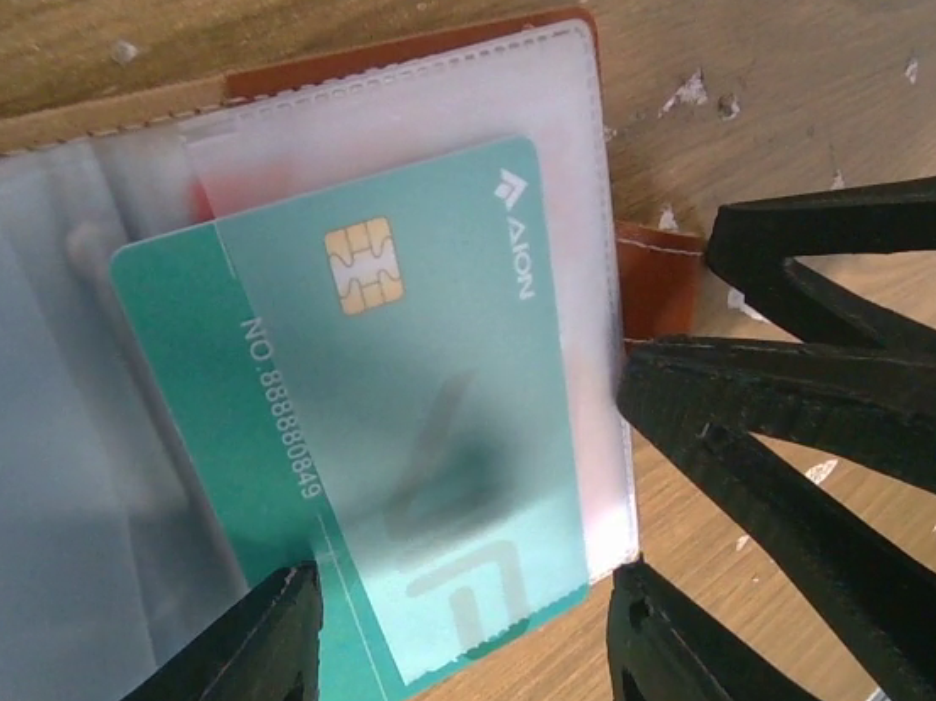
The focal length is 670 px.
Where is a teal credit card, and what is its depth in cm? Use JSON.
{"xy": [349, 342], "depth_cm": 8.6}
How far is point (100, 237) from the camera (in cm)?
7.0
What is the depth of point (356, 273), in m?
0.083
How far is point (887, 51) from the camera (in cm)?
15.1
